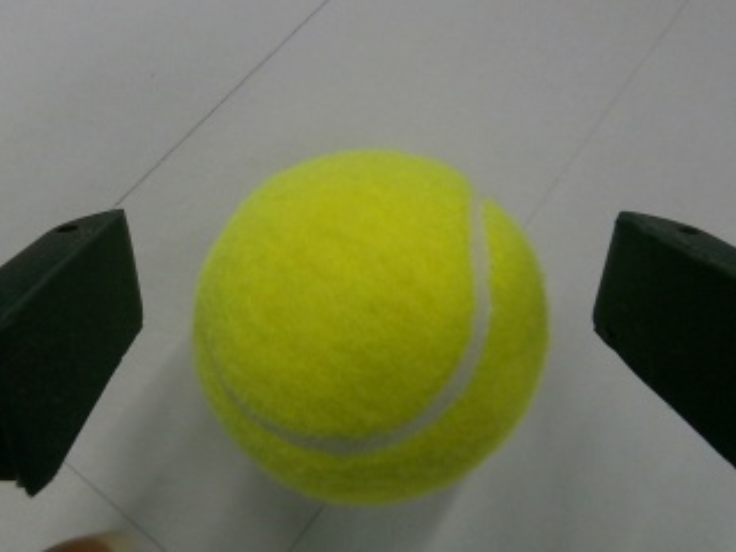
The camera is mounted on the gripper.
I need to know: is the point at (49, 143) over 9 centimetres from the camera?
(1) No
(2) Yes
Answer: 2
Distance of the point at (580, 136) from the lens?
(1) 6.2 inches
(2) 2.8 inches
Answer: 1
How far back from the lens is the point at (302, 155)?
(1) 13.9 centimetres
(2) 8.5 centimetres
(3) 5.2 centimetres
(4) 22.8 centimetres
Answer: 1
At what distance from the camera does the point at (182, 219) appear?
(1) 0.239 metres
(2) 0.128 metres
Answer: 2
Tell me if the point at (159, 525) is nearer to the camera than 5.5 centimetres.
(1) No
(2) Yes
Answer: 1
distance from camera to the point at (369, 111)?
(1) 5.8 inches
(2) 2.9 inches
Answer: 1
